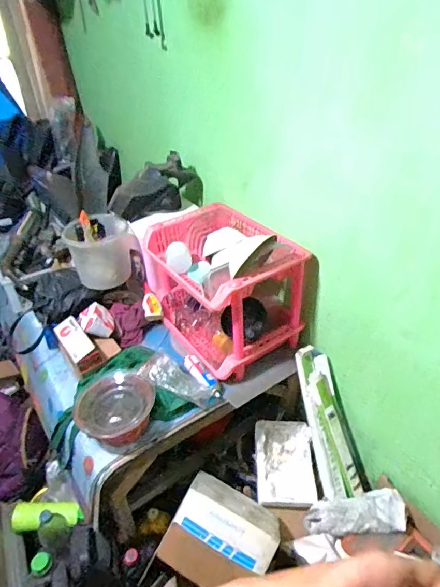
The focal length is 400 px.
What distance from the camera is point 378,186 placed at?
3.036ft

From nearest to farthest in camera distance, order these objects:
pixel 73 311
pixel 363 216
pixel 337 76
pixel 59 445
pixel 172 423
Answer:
pixel 337 76 → pixel 363 216 → pixel 172 423 → pixel 59 445 → pixel 73 311

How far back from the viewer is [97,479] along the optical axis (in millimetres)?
1012

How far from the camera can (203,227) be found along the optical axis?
1.312m

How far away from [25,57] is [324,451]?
7.252ft

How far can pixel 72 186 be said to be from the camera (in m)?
1.881

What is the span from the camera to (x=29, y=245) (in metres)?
1.589

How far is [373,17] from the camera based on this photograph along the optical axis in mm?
796

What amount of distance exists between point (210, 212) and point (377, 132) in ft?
1.953

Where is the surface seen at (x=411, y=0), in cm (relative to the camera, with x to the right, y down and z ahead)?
(37.8, -57.6, 78.0)

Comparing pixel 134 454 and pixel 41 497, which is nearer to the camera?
pixel 134 454

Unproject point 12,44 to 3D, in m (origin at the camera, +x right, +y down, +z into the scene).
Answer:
(-0.986, -1.179, 1.904)

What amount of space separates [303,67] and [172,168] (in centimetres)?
57.8

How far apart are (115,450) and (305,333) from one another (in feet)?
2.069

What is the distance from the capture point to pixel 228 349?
1209mm

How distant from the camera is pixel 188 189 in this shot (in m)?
1.380

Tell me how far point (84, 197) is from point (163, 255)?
0.799 meters

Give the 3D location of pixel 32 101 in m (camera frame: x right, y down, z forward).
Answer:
(-0.998, -1.021, 2.137)

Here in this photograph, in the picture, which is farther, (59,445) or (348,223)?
(59,445)

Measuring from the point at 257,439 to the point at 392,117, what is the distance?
99.9 cm

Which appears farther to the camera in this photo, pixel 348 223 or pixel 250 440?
pixel 250 440

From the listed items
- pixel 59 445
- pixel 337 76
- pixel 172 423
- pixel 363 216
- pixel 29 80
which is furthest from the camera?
pixel 29 80

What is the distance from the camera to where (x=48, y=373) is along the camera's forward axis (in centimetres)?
127.9
